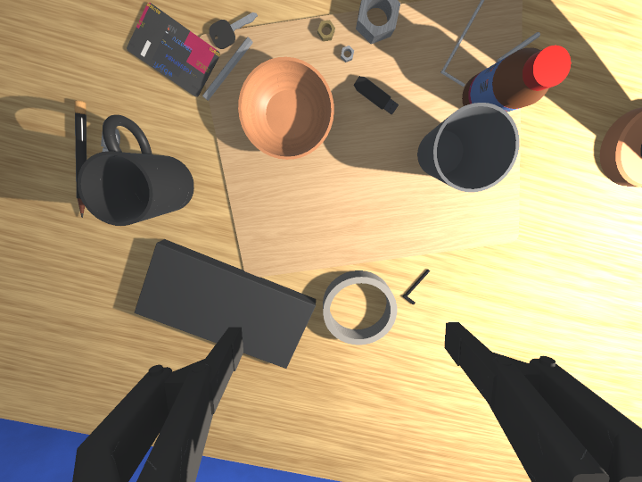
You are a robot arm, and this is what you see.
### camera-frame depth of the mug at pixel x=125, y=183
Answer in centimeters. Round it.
It's about 33 cm away.

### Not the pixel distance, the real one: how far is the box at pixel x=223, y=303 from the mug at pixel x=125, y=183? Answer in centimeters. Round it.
17 cm

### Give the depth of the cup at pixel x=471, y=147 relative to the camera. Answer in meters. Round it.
The camera is 0.34 m from the cup at pixel x=471, y=147.

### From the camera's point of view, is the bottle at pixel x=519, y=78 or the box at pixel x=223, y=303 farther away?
The box lies farther out.

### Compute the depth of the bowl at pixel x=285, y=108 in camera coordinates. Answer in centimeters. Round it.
Maybe 34 cm.

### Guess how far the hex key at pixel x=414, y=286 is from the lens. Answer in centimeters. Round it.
Its depth is about 39 cm.

